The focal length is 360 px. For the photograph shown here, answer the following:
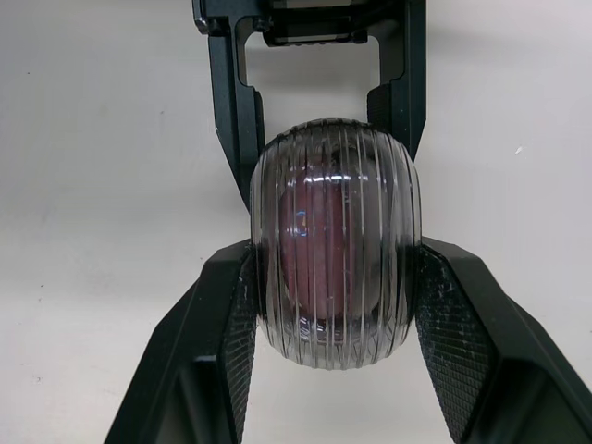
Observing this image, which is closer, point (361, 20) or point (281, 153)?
point (281, 153)

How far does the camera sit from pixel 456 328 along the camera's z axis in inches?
2.69

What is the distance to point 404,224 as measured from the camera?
0.085 metres

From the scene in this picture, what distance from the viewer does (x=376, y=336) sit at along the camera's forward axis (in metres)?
0.086

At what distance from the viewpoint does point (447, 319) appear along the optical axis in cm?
7.3

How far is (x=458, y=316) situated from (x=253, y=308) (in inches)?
1.83

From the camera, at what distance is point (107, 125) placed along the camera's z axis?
0.571 ft

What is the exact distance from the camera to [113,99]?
17.2 cm

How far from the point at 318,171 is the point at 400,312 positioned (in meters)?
0.039

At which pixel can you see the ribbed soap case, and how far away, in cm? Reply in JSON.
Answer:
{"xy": [336, 242], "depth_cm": 8.0}

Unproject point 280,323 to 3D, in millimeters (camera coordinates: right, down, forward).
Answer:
(-4, 24, 88)

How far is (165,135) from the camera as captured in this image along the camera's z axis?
17.5 centimetres

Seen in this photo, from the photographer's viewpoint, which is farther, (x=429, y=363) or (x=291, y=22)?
(x=291, y=22)

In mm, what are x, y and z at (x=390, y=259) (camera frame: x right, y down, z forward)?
(21, 8, 83)

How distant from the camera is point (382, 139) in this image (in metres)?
0.091

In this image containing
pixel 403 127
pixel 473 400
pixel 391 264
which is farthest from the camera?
pixel 403 127

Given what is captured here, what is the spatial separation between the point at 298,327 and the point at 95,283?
138 mm

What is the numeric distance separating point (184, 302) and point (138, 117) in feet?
0.444
